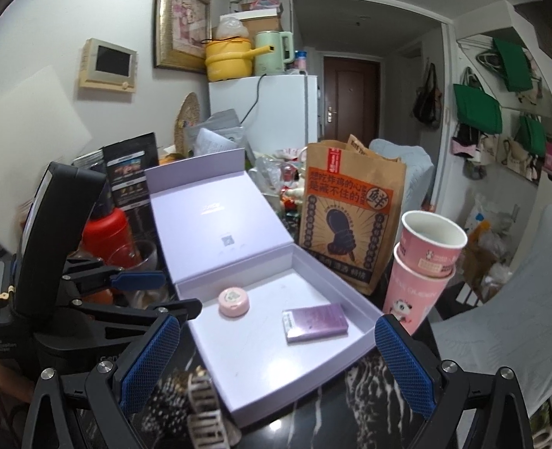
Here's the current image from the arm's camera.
Prompt: Can you estimate how far point (182, 95) is from point (285, 281)? (Unit: centimetres)
Response: roughly 96.0 cm

Prompt: Not the pixel distance, the real one: how far is point (169, 322) from point (213, 110)? (Unit: centimetres)
Response: I get 114.3 cm.

Prompt: How much farther from the viewer is point (124, 121) than point (169, 322)? (Unit: centimetres)
Response: Looks like 50.5 cm.

Prompt: Point (213, 110) closer than point (451, 191)? Return a boolean.
Response: True

